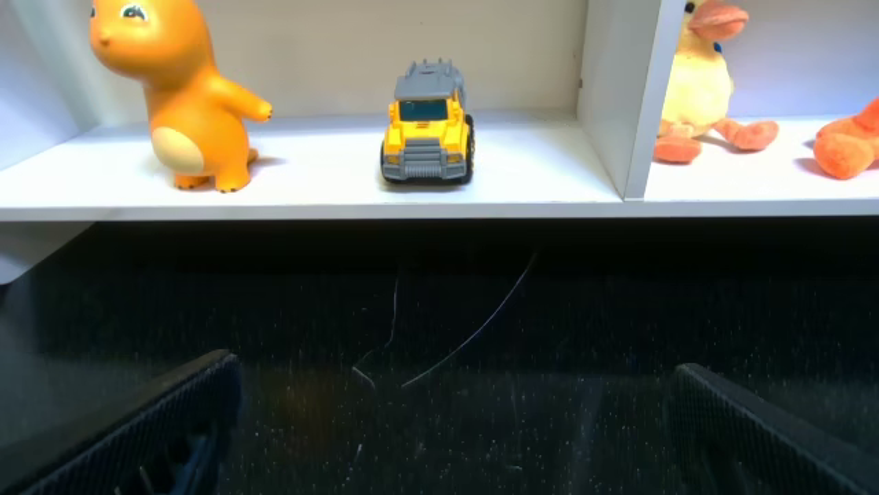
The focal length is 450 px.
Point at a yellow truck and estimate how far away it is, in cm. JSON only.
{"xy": [429, 145], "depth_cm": 28.9}
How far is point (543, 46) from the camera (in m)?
0.420
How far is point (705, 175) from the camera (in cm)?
30.1
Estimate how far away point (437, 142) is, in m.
0.288
